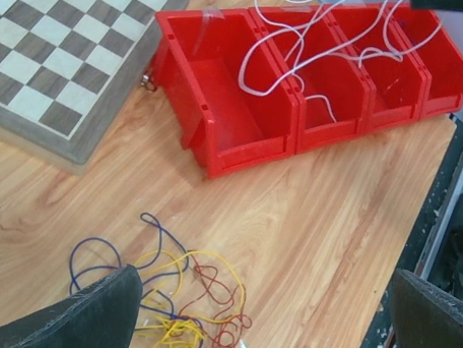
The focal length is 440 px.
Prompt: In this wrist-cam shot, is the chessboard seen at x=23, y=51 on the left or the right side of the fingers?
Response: Left

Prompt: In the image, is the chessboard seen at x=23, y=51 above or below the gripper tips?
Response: Above

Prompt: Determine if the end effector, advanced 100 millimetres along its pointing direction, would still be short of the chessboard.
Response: Yes

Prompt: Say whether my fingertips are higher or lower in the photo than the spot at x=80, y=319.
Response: Higher

